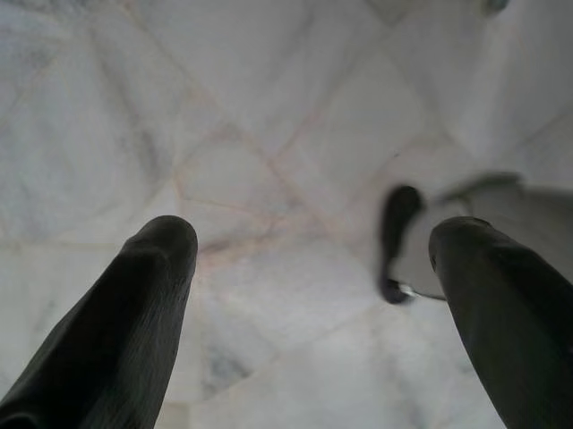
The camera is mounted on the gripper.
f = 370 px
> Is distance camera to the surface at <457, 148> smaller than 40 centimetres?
no
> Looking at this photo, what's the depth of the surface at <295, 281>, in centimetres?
62.4 centimetres
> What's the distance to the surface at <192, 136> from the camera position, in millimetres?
616 millimetres
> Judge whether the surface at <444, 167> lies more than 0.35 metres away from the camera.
yes
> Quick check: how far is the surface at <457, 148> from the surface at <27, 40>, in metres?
0.751 metres
